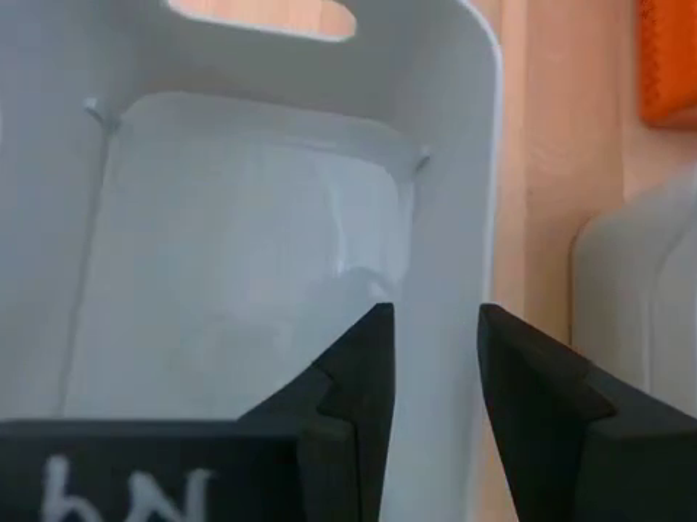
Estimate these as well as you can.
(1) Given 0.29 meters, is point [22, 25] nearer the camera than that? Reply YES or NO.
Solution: YES
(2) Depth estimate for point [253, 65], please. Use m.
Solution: Its depth is about 0.172 meters.
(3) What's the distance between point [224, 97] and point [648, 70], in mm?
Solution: Looks like 188 millimeters.
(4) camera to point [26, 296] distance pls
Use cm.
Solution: Roughly 15.6 centimeters.
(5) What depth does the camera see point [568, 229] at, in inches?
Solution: Depth: 7.8 inches.
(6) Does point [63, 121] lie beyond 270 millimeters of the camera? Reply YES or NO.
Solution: NO
